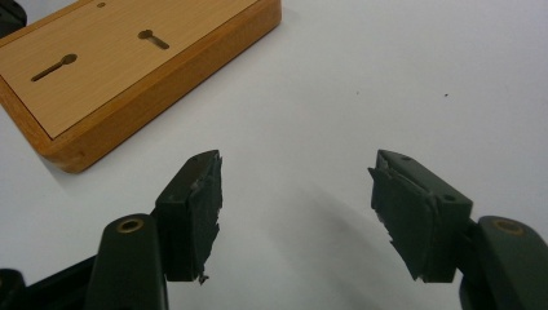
is the point at x=489, y=131 nearer to camera compared to the point at x=204, y=13
Yes.

What's the distance from my viewpoint to the point at x=381, y=69 (cm)? Number only.
17.6

Please tell me whether the point at x=420, y=69 or the point at x=105, y=185 is farther from the camera.
point at x=420, y=69

Now find how far the point at x=29, y=40 is from the point at x=171, y=132. Use cm. Number only.
11.8

Distance of the point at x=171, y=132 from the lens (cm)? Number only.
16.1

Say the depth of the point at x=29, y=40. Use cm. Number only.
18.0

